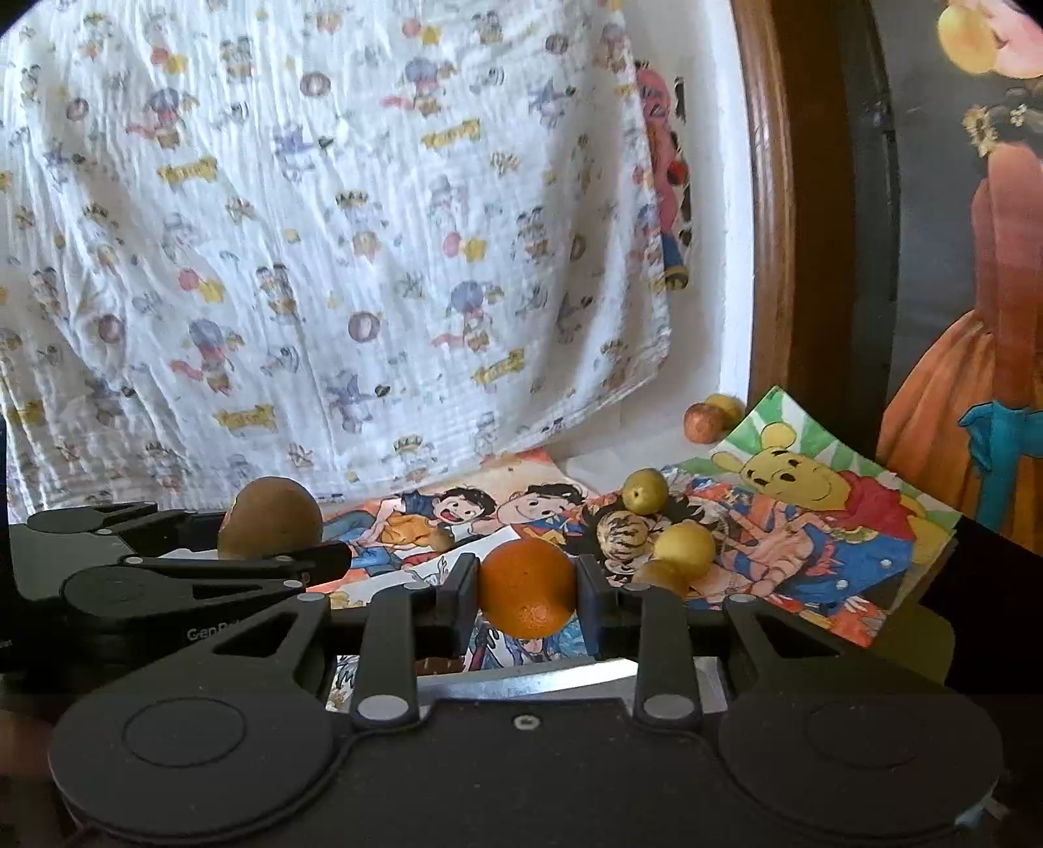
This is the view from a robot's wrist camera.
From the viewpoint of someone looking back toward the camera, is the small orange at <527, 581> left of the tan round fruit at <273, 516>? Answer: yes
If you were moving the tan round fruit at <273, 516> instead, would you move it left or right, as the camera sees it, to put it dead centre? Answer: right
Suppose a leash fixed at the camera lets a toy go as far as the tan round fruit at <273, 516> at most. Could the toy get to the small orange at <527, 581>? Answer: yes
